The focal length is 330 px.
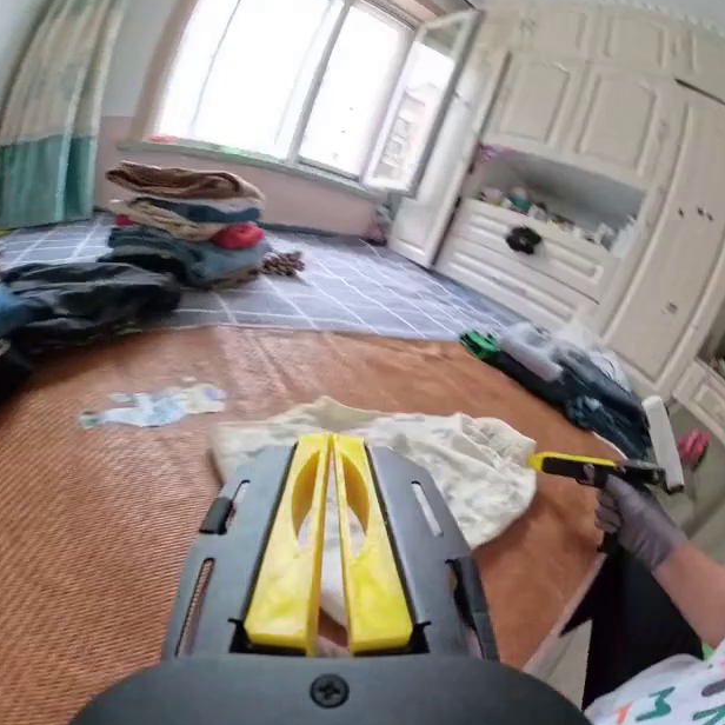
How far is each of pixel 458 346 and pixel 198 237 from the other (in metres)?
0.985

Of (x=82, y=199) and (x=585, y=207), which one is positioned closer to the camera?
(x=82, y=199)

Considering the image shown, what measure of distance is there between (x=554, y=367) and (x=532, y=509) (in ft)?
2.483

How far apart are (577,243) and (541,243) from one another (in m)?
0.244

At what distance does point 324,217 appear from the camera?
2834 mm

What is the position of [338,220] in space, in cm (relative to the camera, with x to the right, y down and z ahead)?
(-19.6, -129.4, 292.7)

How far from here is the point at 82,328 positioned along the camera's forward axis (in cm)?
45.9

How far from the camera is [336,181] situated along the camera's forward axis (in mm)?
2705

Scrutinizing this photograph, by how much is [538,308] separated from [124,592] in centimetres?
238.7

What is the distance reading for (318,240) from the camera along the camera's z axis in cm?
264.3

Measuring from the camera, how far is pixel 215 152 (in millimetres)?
2068

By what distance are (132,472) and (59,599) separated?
6.85 inches

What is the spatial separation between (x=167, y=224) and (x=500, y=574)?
1123 mm

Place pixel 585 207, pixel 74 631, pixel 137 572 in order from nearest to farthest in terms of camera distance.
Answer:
1. pixel 74 631
2. pixel 137 572
3. pixel 585 207

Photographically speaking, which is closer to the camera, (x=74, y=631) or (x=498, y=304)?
(x=74, y=631)

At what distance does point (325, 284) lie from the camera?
1.490m

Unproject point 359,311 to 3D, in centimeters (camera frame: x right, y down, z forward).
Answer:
(-0.9, -19.5, 126.8)

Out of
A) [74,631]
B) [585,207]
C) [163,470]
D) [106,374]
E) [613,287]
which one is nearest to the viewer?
[74,631]

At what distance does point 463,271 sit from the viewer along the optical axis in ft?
8.249

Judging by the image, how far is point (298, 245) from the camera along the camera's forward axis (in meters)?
2.203

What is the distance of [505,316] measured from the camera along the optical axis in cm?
224.0

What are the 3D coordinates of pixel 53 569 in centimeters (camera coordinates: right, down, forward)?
(-28.9, 17.4, 17.8)

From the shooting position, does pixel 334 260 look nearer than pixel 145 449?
No
